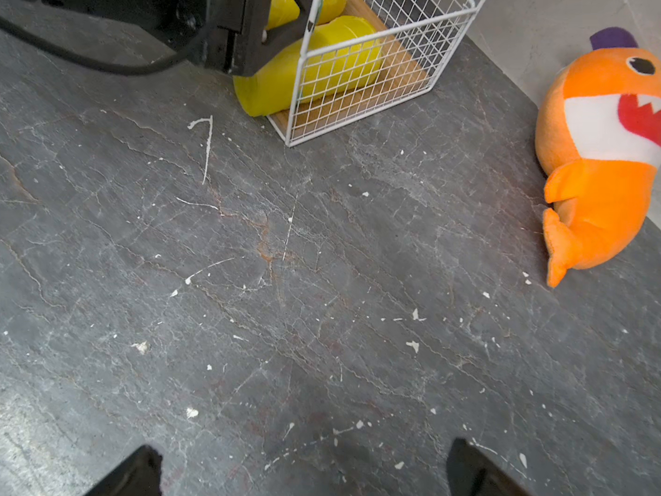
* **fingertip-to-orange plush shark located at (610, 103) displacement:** 26.1 cm right, 9.5 cm up and 25.2 cm forward
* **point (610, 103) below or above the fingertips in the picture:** above
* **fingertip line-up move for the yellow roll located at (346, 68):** 2.5 cm right and 11.9 cm up
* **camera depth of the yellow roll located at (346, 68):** 26.1 cm
